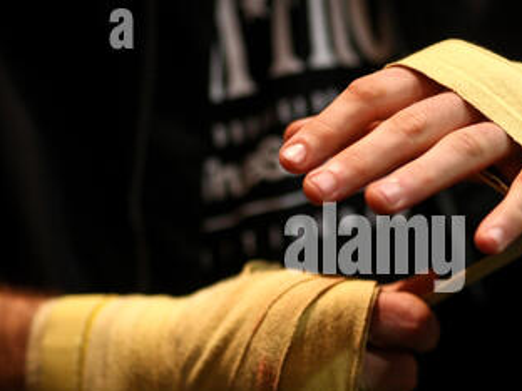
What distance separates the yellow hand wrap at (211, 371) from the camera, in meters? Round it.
I'd estimate 0.51 m.
